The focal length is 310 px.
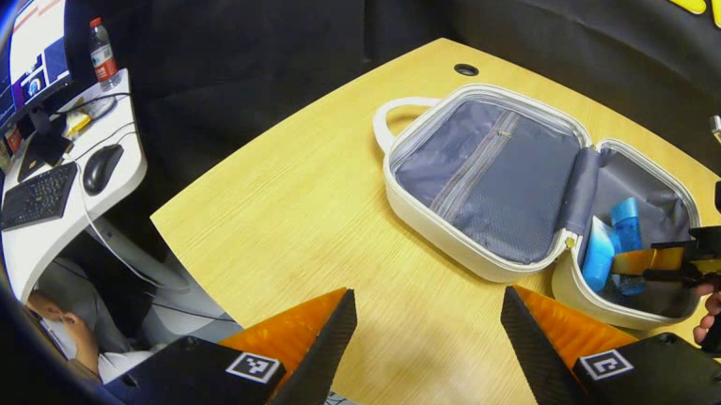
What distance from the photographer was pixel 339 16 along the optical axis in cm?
62.7

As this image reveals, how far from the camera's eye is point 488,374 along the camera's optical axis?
0.215 metres

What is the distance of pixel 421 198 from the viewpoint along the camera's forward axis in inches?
11.16

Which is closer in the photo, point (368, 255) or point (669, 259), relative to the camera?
point (669, 259)

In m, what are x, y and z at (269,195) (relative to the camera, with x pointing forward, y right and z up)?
(0.342, -0.108, 0.006)

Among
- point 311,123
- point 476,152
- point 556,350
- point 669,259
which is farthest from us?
point 311,123

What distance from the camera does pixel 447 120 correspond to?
13.45 inches

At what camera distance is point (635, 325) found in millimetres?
186

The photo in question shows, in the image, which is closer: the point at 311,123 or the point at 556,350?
the point at 556,350

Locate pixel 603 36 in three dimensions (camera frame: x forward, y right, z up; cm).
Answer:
(35.2, 46.3, 37.2)

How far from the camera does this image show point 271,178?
358 mm

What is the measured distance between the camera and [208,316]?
2.935 ft

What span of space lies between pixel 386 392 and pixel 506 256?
0.178 meters

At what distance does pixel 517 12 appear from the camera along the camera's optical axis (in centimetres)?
44.7

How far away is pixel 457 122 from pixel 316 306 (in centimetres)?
30.4

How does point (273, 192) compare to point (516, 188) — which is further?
point (273, 192)

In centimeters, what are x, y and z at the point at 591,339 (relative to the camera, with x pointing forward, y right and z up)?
(7.5, 7.9, -6.3)

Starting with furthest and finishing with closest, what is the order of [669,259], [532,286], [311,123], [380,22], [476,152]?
[380,22] > [311,123] > [476,152] > [532,286] > [669,259]

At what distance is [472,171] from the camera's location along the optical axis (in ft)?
1.001

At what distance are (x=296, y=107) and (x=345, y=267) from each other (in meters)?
0.680

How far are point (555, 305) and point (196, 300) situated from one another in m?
1.120

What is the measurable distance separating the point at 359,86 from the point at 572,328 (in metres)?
0.484

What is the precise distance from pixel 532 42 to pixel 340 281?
64.2cm
